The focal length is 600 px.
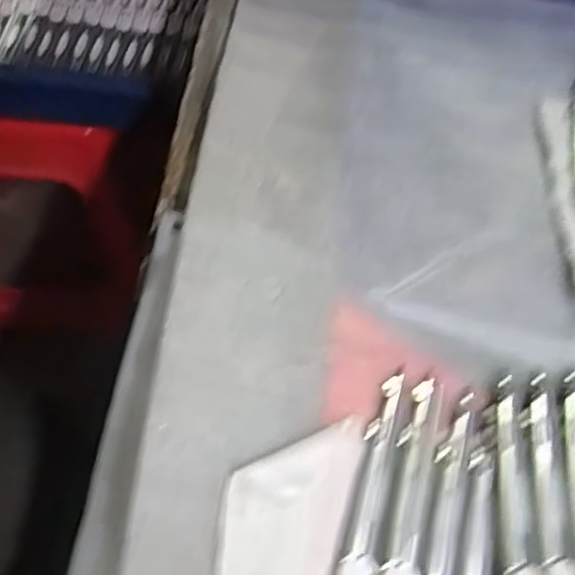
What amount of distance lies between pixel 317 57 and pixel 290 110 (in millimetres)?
55

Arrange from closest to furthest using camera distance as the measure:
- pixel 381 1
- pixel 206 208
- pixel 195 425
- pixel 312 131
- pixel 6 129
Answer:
pixel 195 425, pixel 206 208, pixel 312 131, pixel 381 1, pixel 6 129

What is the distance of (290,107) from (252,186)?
0.067m

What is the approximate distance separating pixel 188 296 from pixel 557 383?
186 millimetres

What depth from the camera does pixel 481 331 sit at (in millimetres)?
311

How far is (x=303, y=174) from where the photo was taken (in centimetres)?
34.7

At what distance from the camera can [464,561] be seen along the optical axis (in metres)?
0.255

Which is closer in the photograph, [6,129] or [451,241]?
[451,241]

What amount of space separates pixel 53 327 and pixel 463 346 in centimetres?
68.7

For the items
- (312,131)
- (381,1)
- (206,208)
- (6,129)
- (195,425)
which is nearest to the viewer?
(195,425)

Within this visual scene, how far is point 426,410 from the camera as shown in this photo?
28.7cm

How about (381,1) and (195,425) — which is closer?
(195,425)

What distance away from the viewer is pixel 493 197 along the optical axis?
1.151 ft

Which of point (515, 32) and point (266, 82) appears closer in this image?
point (266, 82)

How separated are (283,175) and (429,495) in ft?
0.609

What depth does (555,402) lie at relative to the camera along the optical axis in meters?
0.293

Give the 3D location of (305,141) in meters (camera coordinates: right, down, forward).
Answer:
(0.011, -0.087, 0.360)

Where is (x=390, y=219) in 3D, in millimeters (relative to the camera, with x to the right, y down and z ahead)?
(58, -38, 339)

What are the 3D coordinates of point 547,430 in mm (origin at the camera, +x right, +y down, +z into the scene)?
(123, 68, 285)

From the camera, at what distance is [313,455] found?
0.859ft

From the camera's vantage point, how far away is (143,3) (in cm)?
61.0

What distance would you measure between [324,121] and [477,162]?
96 mm

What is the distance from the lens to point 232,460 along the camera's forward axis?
25.2cm
